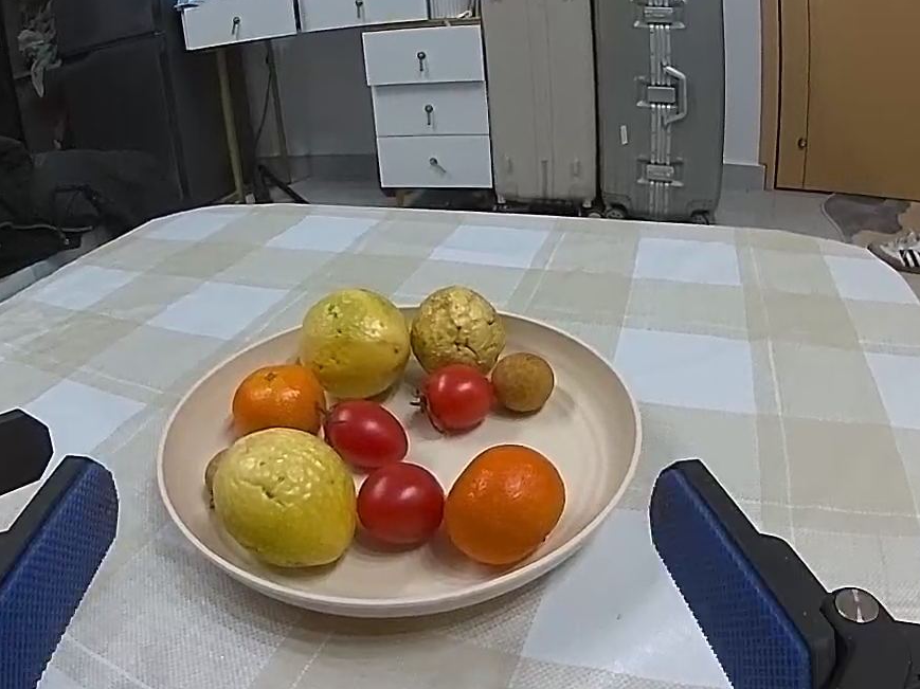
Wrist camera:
A tight bounding box around the large yellow guava near (285, 508) must grow to also include the mandarin near (505, 503). Which side edge has to be pushed outward, the left or right one? Right.
To find the small brown longan near (522, 382) in the image after spotting the large yellow guava near (285, 508), should I look right or left? Right.
